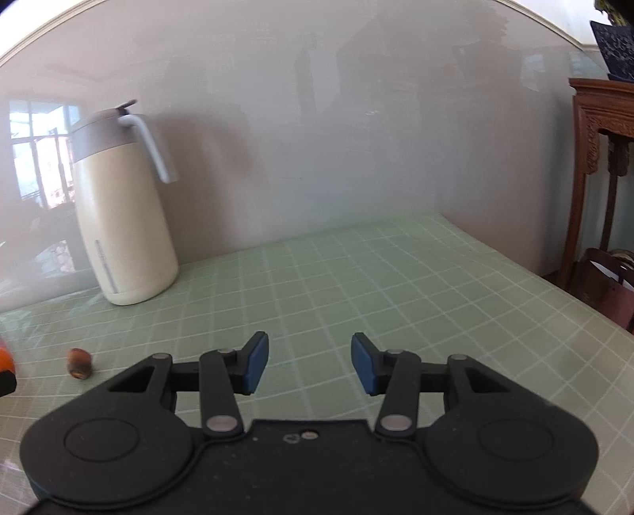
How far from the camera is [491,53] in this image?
426mm

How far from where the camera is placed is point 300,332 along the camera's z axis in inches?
10.52

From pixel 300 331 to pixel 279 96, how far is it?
14.12 inches

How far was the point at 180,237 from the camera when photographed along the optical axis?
1.499 feet

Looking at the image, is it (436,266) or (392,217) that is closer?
(436,266)

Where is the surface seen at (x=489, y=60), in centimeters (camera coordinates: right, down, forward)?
(38.9, -45.7, 43.3)

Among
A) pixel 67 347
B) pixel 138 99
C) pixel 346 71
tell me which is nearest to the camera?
pixel 67 347

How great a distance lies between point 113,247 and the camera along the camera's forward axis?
12.35 inches

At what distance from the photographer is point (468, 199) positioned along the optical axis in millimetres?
548

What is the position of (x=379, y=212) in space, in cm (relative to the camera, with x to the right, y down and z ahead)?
(12.4, -10.4, 51.7)

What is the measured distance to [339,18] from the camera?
363mm

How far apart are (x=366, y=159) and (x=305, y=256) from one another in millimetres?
207

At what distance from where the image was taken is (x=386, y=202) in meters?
0.51

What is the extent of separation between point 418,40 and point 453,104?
144 mm

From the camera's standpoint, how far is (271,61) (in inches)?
14.92

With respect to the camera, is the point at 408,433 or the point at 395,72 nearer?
the point at 408,433

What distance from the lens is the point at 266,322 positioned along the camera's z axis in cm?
28.7

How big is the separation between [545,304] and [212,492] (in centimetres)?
32.6

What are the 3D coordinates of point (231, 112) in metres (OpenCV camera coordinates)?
(-0.123, -0.244, 0.400)

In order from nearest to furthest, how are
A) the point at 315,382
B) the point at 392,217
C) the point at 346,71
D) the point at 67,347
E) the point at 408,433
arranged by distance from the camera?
the point at 408,433
the point at 315,382
the point at 67,347
the point at 346,71
the point at 392,217

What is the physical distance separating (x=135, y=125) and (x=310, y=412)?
14.46 inches

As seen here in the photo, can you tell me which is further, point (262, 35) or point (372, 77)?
point (372, 77)

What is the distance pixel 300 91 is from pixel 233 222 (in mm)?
242
